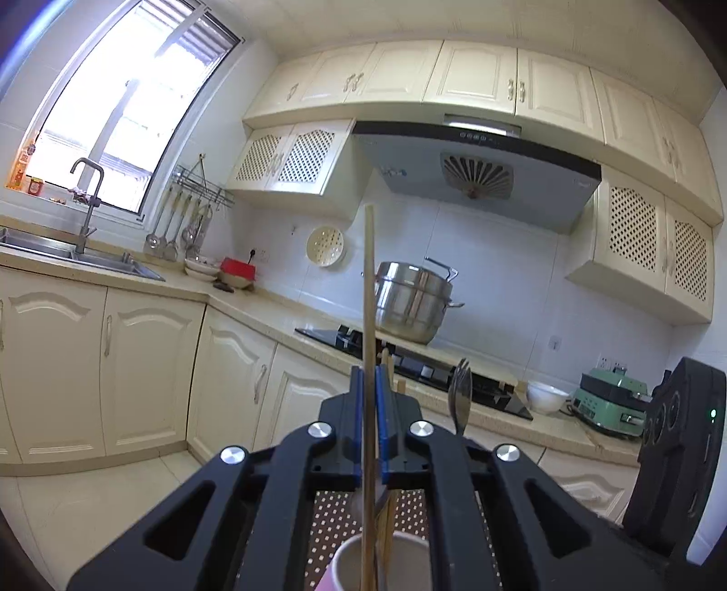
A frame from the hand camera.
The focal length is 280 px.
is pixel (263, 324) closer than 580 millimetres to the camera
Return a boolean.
false
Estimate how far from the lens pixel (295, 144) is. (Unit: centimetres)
Along the camera's viewing axis, pixel (295, 144) is 126.7 centimetres out.
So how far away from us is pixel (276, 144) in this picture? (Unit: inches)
The camera sees pixel (276, 144) at a depth of 52.1 inches.
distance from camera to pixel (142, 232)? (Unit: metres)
The z-distance from the camera to pixel (142, 232) is 1.057 metres.
